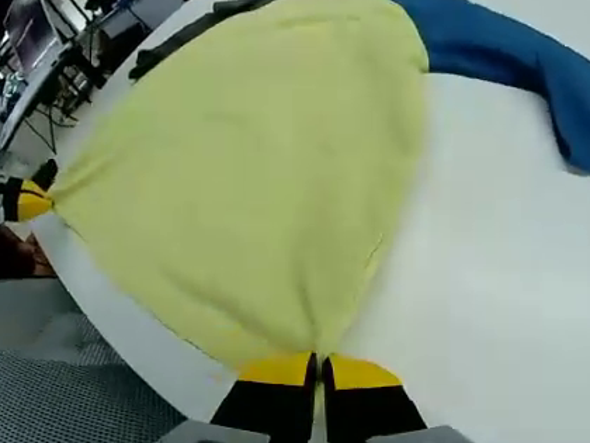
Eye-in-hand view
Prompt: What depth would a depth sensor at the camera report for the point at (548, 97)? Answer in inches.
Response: I'd estimate 5.2 inches.

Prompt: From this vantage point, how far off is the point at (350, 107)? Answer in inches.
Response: Approximately 7.0 inches.

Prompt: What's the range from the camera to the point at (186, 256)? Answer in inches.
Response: I'd estimate 6.8 inches.

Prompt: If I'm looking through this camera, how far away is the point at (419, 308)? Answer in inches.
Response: 4.7 inches, roughly.

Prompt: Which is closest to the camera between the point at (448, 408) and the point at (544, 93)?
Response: Closer: the point at (448, 408)

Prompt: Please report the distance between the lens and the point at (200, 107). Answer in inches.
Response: The depth is 9.4 inches.

